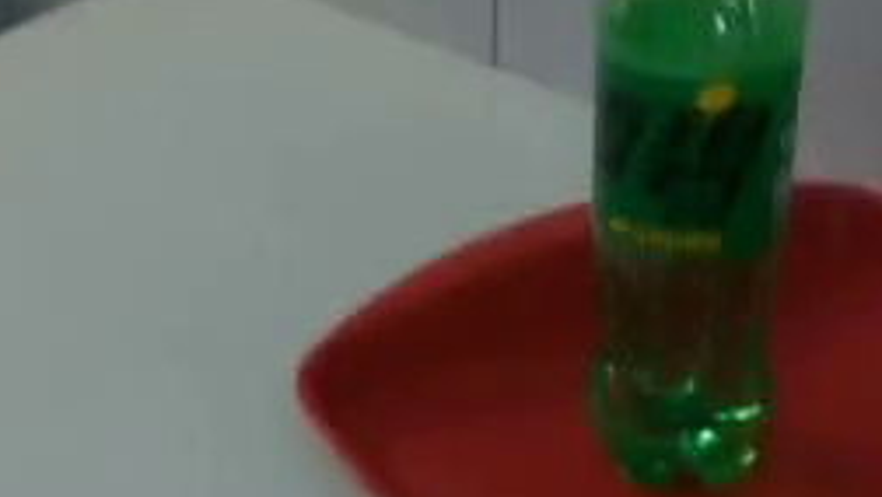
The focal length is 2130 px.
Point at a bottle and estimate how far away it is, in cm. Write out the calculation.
Location: (701, 22)
Edges: (601, 105), (797, 111)
Size in pixels = sqrt((797 - 601)^2 + (111 - 105)^2) = 196 px
Physical size: about 5.7 cm
Distance from the camera = focal length * physical size / size in pixels = 2130 * 5.7 / 196 = 61.9 cm
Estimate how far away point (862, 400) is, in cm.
75.2
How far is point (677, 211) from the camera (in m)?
0.658
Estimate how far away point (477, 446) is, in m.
0.754
